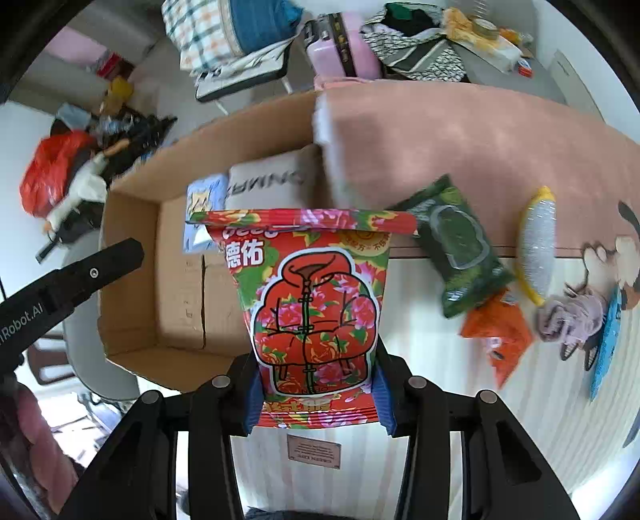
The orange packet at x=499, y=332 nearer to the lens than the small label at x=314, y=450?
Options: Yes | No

Yes

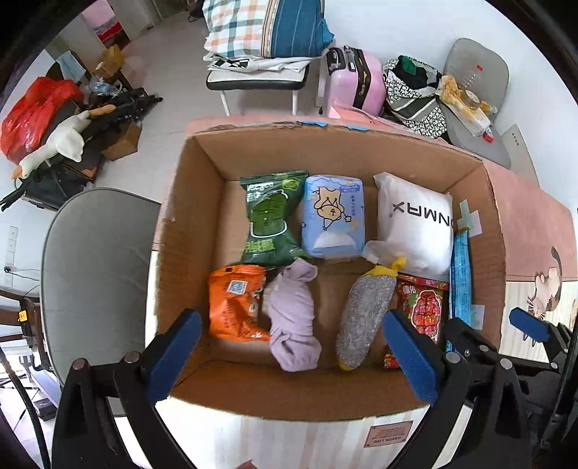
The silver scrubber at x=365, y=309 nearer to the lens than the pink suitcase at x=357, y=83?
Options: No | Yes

Yes

